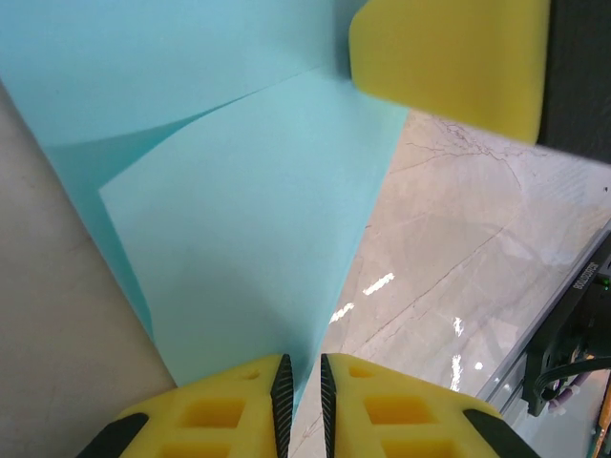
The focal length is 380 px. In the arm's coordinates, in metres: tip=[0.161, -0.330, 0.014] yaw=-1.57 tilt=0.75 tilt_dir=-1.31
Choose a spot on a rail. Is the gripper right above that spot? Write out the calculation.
Rail: pixel (563, 324)
Spot straight below the gripper: (294, 366)
Error right in the image: about 0.233 m
Error up in the image: about -0.074 m, ignoring height (the point only appears above the landing spot because of the viewpoint)
Image right, in the arm's axes = (cos(yaw), sin(yaw)) = (cos(-1.57), sin(-1.57)) = (0.001, -1.000)
Image up, in the arm's axes = (-sin(yaw), cos(yaw)) = (1.000, 0.001)
Move = error right * image right + error up * image up = 0.233 * (0.001, -1.000) + (-0.074) * (1.000, 0.001) = (-0.074, -0.233) m
New position = tip + move = (0.161, -0.330) + (-0.074, -0.233) = (0.087, -0.563) m
Distance to move = sqrt((-0.074)^2 + (-0.233)^2) = 0.244 m
Lined up (within 0.02 m)? 0.244 >= 0.02, so no
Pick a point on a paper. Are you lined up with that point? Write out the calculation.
Paper: pixel (248, 219)
Spot straight below the gripper: (294, 366)
Error right in the image: about -0.012 m
Error up in the image: about 0.041 m
Image right, in the arm's axes = (cos(yaw), sin(yaw)) = (cos(-1.57), sin(-1.57)) = (0.001, -1.000)
Image up, in the arm's axes = (-sin(yaw), cos(yaw)) = (1.000, 0.001)
Move = error right * image right + error up * image up = -0.012 * (0.001, -1.000) + 0.041 * (1.000, 0.001) = (0.041, 0.012) m
New position = tip + move = (0.161, -0.330) + (0.041, 0.012) = (0.202, -0.318) m
Distance to move = sqrt(0.041^2 + 0.012^2) = 0.043 m
Lined up (within 0.02 m)? 0.043 >= 0.02, so no
